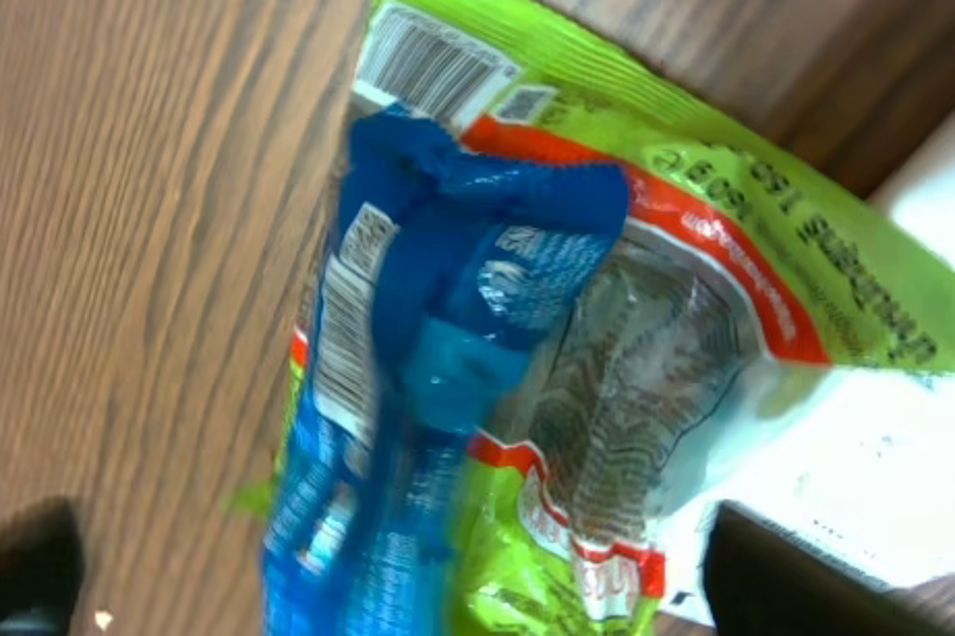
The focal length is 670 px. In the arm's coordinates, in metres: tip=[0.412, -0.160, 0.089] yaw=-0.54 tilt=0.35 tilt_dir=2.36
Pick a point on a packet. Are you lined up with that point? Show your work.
Packet: at (761, 284)
Going straight down, the gripper lands at: (510, 306)
Offset right in the picture: about 0.052 m
Offset up in the picture: about 0.024 m
Picture right, in the arm's axes = (cos(yaw), sin(yaw)) = (cos(-0.54), sin(-0.54)) = (0.858, -0.514)
Picture up, in the arm's axes = (-sin(yaw), cos(yaw)) = (0.514, 0.858)
Move = offset right * picture right + offset up * picture up = 0.052 * (0.858, -0.514) + 0.024 * (0.514, 0.858) = (0.057, -0.006) m
Goal = tip + move = (0.412, -0.160) + (0.057, -0.006) = (0.469, -0.166) m
Distance to move = sqrt(0.057^2 + (-0.006)^2) = 0.057 m
Lined up (within 0.02 m)? 0.057 >= 0.02, so no
